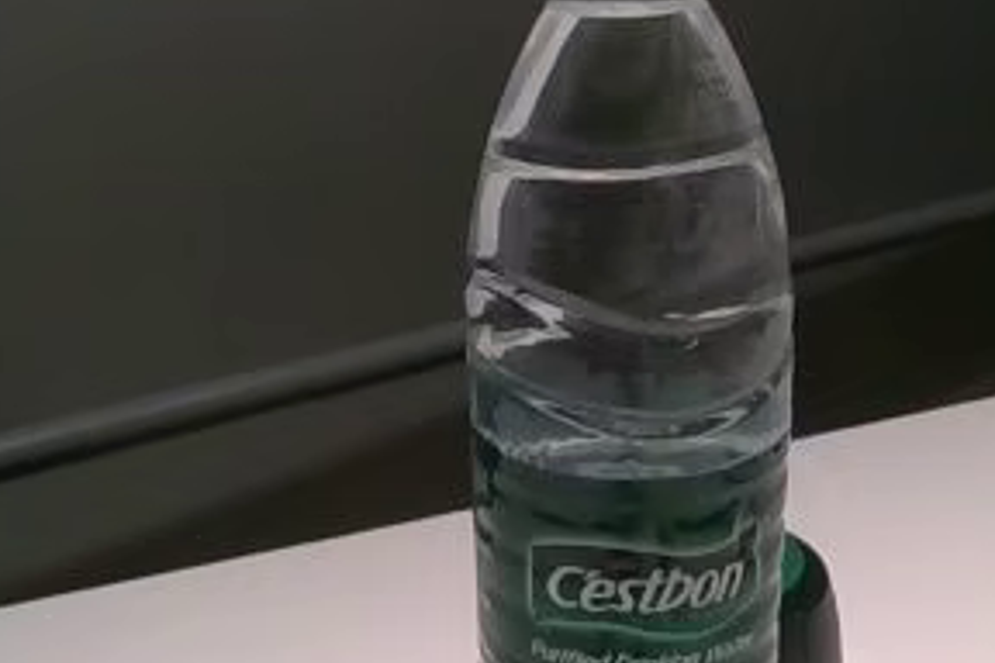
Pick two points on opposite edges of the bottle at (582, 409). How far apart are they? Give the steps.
True size ≈ 6.1 cm
Edge pixels: (471, 409), (789, 409)
Size in the image = 789 - 471 = 318 px
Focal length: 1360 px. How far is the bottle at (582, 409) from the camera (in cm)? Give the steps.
Depth = focal length * true size / size in the image = 1360 * 6.1 / 318 = 26.1 cm
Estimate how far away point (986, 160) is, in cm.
129.8
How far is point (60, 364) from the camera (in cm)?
86.6
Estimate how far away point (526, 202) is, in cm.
24.8
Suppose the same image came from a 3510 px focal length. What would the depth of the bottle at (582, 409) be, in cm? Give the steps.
Depth = focal length * true size / size in the image = 3510 * 6.1 / 318 = 67.3 cm
